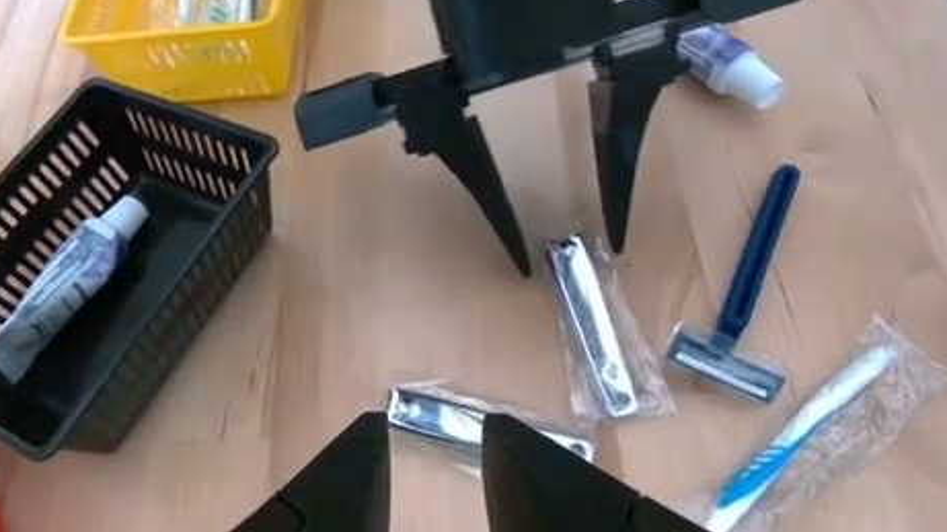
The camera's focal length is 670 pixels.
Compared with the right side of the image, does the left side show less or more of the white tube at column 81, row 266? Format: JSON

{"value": "more"}

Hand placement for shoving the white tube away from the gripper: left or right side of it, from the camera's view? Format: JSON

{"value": "right"}

